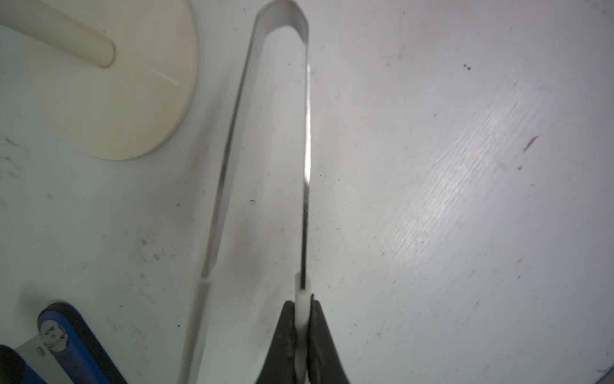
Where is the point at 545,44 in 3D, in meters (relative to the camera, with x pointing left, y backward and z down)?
(-0.131, -0.116, -0.073)

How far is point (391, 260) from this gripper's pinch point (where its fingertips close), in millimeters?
76

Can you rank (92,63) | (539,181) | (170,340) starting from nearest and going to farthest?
(539,181) → (92,63) → (170,340)

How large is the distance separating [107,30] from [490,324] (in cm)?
32.0

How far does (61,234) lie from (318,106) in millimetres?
238

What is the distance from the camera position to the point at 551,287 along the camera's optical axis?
0.131 m

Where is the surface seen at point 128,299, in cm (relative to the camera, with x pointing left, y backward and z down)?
(14.8, -18.2, 8.7)

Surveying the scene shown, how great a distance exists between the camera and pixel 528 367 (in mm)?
139

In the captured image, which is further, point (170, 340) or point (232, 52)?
point (170, 340)

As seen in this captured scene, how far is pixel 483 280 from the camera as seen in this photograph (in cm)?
13.7

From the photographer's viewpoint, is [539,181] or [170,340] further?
[170,340]

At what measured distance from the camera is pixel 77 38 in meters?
0.128

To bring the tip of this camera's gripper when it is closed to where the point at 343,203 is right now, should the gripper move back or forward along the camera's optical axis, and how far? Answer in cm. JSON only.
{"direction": "forward", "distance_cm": 4.8}

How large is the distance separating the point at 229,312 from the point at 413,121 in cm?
18.3

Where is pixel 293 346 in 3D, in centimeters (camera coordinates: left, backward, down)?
(0.3, -6.9, 4.7)

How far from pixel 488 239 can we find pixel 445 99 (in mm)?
85

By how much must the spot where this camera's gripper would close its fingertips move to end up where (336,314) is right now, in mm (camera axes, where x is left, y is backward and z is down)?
(-24, -59, 34)

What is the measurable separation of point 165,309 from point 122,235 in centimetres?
6.6

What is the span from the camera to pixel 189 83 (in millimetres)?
147

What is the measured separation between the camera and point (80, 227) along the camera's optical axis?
18.0cm

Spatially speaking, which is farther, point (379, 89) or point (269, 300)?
point (269, 300)

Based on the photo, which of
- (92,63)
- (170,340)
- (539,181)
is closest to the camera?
(539,181)

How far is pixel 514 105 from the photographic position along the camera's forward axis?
12.2 centimetres

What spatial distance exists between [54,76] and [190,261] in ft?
0.551

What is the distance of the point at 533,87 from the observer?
119 mm

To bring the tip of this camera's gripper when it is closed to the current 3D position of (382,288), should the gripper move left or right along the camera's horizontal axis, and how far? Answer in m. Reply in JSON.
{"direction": "right", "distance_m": 0.054}

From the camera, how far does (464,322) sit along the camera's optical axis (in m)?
0.142
